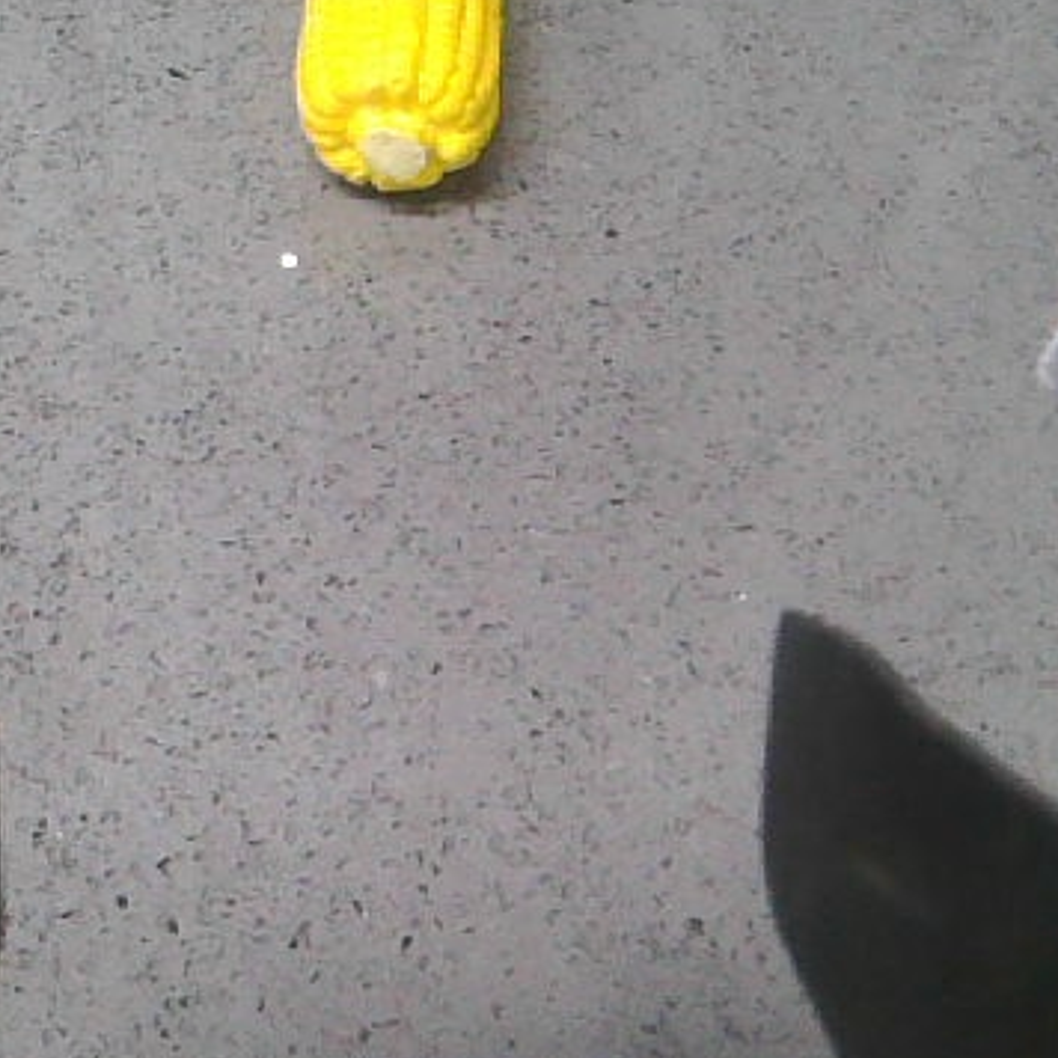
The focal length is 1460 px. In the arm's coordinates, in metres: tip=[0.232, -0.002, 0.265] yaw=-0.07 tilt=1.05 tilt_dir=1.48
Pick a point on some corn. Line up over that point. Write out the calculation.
Corn: at (402, 43)
Going straight down, the gripper lands: below the picture
Error right in the picture ~ 0.009 m
Error up in the picture ~ 0.234 m
Picture right, in the arm's axes = (cos(yaw), sin(yaw)) = (cos(-0.07), sin(-0.07)) = (0.998, -0.070)
Picture up, in the arm's axes = (-sin(yaw), cos(yaw)) = (0.070, 0.998)
Move = error right * picture right + error up * picture up = 0.009 * (0.998, -0.070) + 0.234 * (0.070, 0.998) = (0.025, 0.233) m
New position = tip + move = (0.232, -0.002) + (0.025, 0.233) = (0.257, 0.231) m
Distance to move = sqrt(0.025**2 + 0.233**2) = 0.234 m
Lined up to begin with (within 0.02 m)? 0.234 >= 0.02, so no
